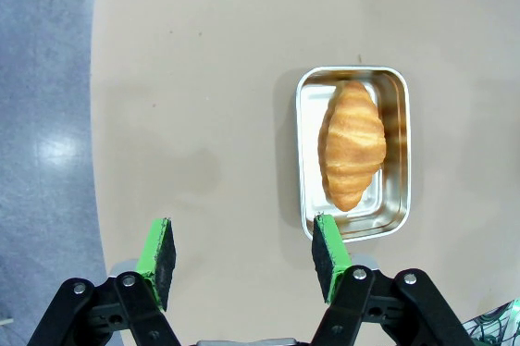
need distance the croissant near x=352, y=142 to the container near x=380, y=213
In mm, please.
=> It's about 111 mm.
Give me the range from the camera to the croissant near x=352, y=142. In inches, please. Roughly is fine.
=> Looks like 14 in.
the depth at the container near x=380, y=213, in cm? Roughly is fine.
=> About 39 cm from the camera.
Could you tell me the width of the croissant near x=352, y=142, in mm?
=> Looks like 76 mm.
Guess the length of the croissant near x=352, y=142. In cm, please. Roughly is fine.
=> 15 cm end to end.
